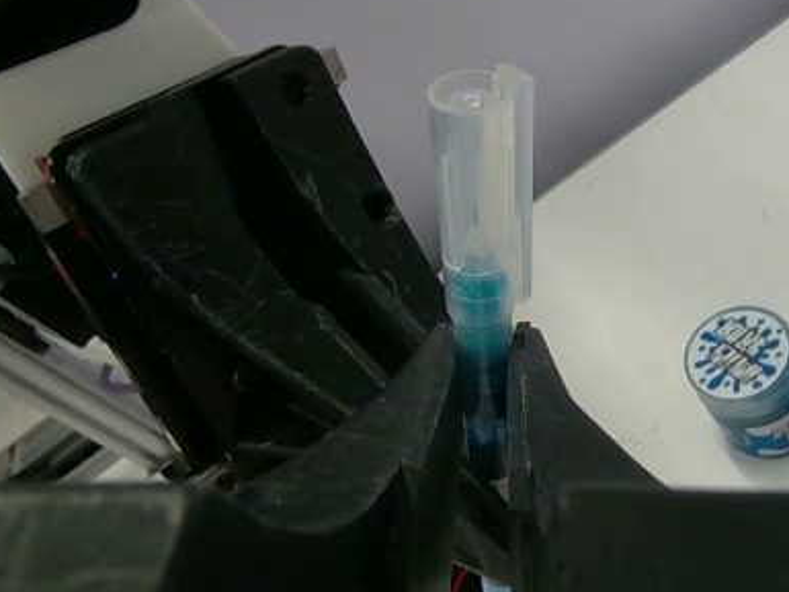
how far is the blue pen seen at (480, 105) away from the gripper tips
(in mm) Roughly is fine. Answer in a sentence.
From the fingertips, the distance to the blue pen comes to 61 millimetres.
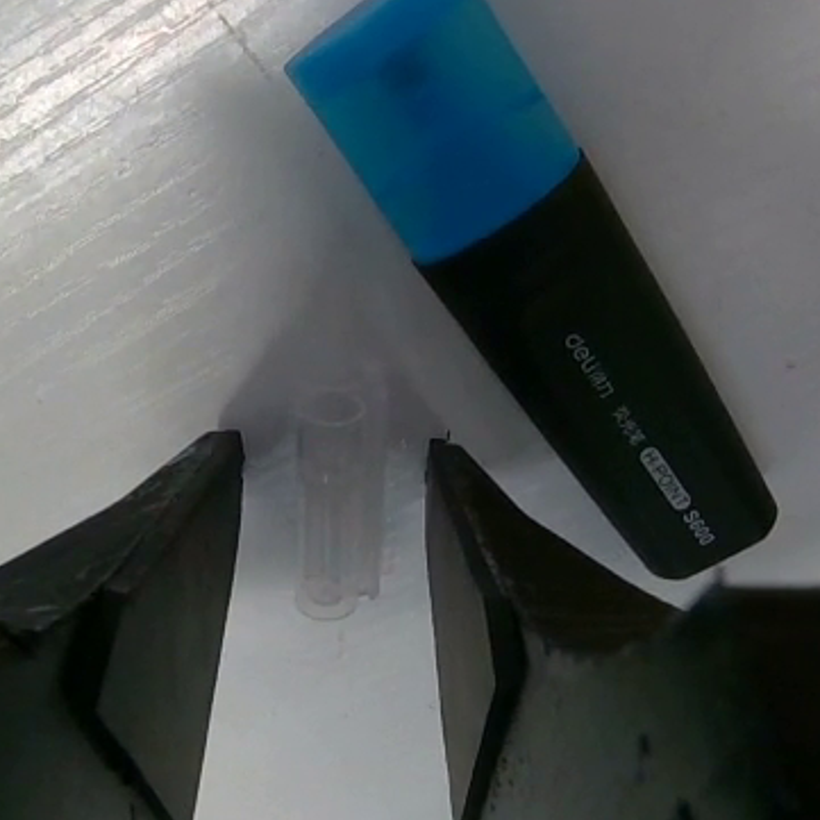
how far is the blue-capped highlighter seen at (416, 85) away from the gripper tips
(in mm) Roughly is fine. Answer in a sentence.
From the fingertips, the distance to the blue-capped highlighter comes to 64 millimetres.
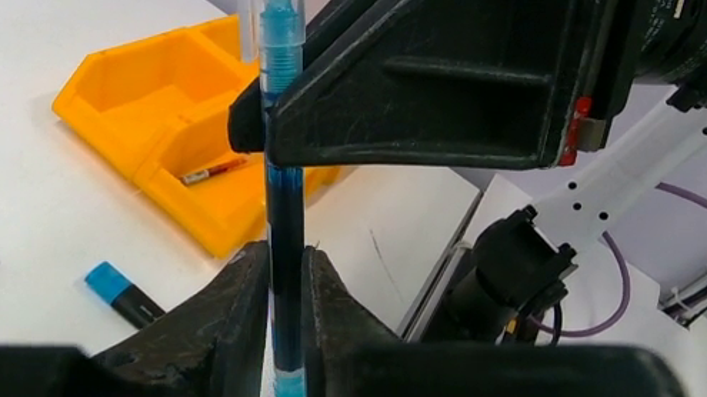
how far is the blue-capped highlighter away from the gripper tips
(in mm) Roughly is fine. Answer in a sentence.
From the fingertips, the distance to the blue-capped highlighter comes to 354 millimetres.
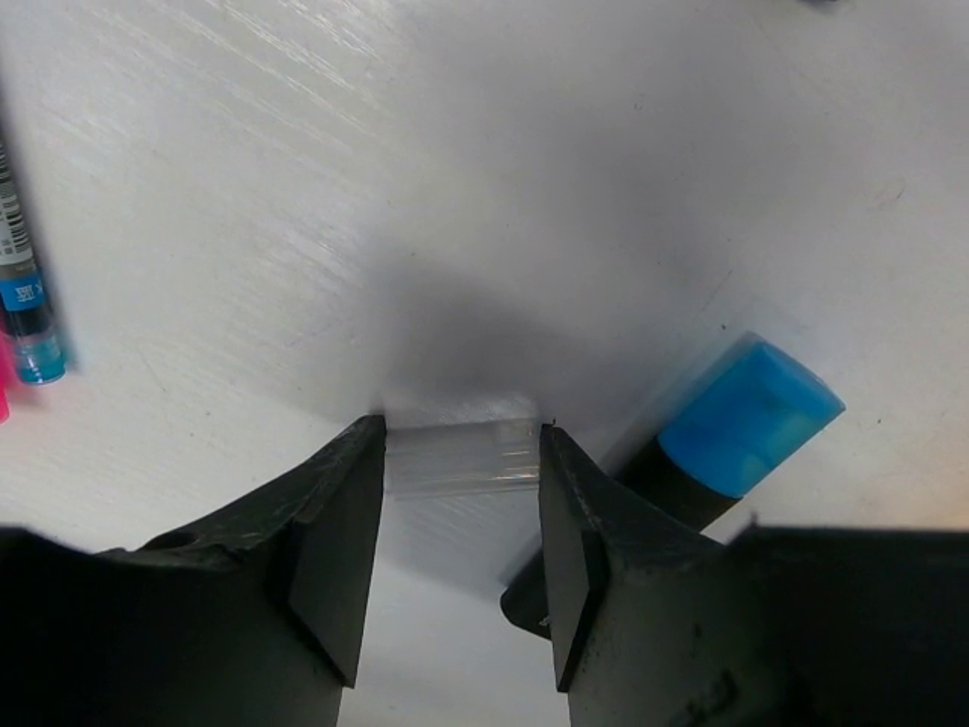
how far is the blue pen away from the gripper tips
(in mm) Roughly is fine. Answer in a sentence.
From the fingertips, the distance to the blue pen comes to 100 millimetres.
